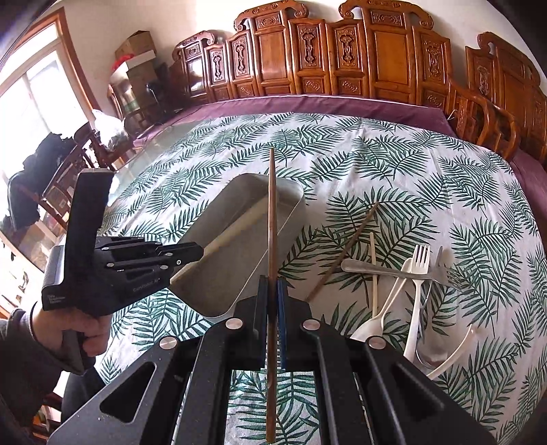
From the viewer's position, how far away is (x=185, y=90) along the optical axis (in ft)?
4.65

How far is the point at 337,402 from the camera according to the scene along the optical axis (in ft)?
0.14

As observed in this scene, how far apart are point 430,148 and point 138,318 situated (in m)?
0.67

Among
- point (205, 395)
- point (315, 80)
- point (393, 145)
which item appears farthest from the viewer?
point (315, 80)

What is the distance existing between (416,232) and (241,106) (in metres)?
1.19

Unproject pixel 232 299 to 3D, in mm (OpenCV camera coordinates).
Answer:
(-50, 86, 254)

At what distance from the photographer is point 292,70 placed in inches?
38.74

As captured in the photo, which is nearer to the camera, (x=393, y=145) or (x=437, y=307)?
(x=437, y=307)

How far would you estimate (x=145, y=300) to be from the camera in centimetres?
27.7

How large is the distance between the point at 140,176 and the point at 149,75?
158.5 cm

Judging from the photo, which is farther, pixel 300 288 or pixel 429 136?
pixel 429 136

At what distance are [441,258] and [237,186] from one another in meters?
0.32

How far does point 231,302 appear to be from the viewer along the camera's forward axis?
25.1 cm

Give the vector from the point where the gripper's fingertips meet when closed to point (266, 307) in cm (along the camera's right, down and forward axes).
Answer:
(-0.4, -0.2, -3.7)

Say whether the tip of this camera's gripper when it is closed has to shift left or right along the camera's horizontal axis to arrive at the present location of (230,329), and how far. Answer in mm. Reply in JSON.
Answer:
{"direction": "left", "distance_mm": 17}

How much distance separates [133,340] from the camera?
0.770ft

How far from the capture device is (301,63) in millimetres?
935

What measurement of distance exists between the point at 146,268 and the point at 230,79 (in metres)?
1.53

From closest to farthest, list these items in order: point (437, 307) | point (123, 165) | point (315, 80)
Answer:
point (437, 307) < point (123, 165) < point (315, 80)

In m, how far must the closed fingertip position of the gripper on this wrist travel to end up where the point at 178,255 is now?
0.12

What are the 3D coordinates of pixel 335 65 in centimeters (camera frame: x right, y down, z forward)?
(34.7, -91.0, 85.7)

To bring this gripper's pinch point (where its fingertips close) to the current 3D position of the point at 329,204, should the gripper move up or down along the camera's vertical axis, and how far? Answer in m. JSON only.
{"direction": "up", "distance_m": 0.077}

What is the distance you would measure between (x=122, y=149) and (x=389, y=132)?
190.3cm

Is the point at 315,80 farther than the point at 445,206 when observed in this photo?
Yes

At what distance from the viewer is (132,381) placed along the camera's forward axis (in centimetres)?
4.4

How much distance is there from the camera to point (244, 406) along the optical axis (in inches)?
6.57

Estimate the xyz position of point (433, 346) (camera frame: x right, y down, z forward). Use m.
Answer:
(0.181, 0.129, 0.157)
